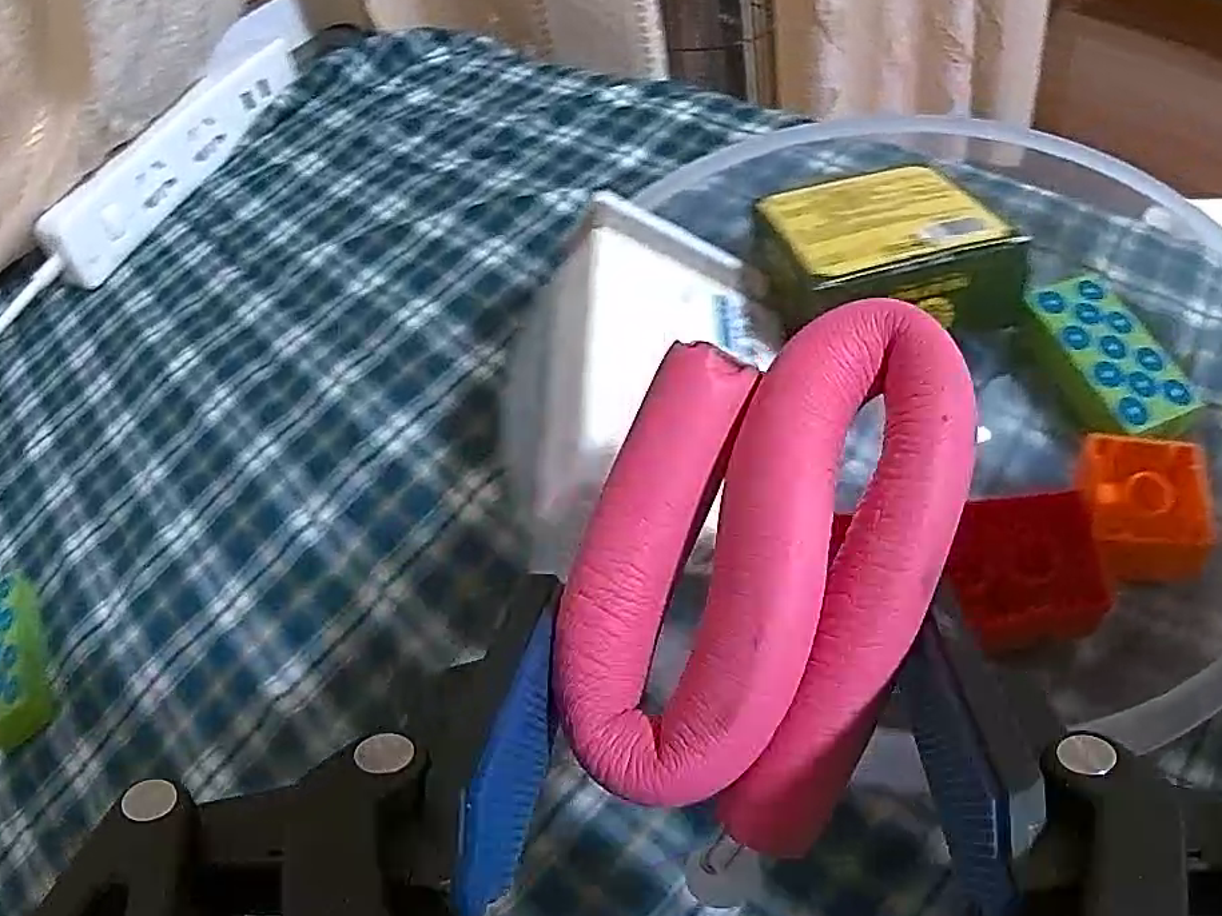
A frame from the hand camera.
A rope from the camera is just long enough to reach the bent pink foam roller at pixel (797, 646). Would it reach the dotted block at pixel (1095, 351) too? no
If you average the pixel positions of the bent pink foam roller and the dotted block at pixel (1095, 351), is the result to the right or left of the bent pink foam roller? right
Sweeping your gaze down the frame from its upper edge, which would you notice first, the dotted block at pixel (1095, 351) or the bent pink foam roller? the dotted block
If I poke the left side of the bent pink foam roller, as seen in the image, does it move closer to the dotted block at pixel (1095, 351)? yes
Calling sorted(objects, key=lambda o: o.y) on pixel coordinates with y pointing down, which is last, the bent pink foam roller or the dotted block at pixel (1095, 351)? the bent pink foam roller
